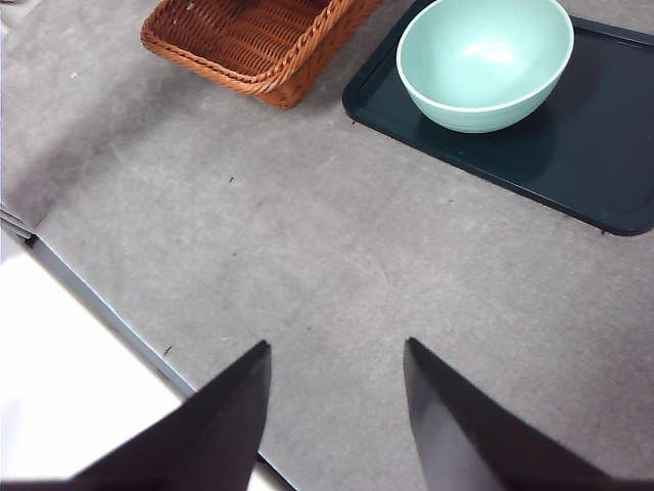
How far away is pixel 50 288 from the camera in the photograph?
16.74 inches

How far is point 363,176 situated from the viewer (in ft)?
1.256

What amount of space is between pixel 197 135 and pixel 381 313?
264mm

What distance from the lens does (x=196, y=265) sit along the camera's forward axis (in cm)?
39.2

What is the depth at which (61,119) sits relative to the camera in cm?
53.1

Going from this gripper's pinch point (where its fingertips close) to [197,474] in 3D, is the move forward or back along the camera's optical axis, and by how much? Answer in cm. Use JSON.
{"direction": "back", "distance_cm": 4.8}

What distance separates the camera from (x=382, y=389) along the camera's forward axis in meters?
0.307

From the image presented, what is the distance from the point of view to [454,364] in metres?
0.301

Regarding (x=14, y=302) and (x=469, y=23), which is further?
(x=14, y=302)

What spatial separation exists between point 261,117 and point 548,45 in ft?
0.825

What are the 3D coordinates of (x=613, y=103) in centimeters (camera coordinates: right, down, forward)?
(20.7, -10.4, 34.4)

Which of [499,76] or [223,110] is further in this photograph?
[223,110]

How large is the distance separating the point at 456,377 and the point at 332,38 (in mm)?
384

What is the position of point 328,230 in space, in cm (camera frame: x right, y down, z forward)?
(-0.5, -1.1, 36.9)

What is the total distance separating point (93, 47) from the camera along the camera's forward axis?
57.4cm

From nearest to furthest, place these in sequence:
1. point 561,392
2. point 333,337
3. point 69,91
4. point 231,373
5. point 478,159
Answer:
point 231,373, point 561,392, point 333,337, point 478,159, point 69,91

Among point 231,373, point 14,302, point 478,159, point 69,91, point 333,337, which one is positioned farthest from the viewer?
point 69,91

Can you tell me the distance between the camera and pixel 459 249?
33.3 cm

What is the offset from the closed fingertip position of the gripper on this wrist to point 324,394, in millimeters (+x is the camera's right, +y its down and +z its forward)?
(-8, 73, 193)

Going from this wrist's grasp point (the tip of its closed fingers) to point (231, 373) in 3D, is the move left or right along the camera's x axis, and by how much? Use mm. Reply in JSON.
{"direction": "left", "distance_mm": 24}

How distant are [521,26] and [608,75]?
0.252ft

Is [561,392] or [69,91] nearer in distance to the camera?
[561,392]

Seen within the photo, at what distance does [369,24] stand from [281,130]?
0.141 m

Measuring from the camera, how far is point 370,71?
16.74 inches

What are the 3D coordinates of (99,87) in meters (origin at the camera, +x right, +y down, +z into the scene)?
(-0.272, -0.181, 0.536)

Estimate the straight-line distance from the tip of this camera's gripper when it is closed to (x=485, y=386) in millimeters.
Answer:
201

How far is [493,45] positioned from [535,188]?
0.131 m
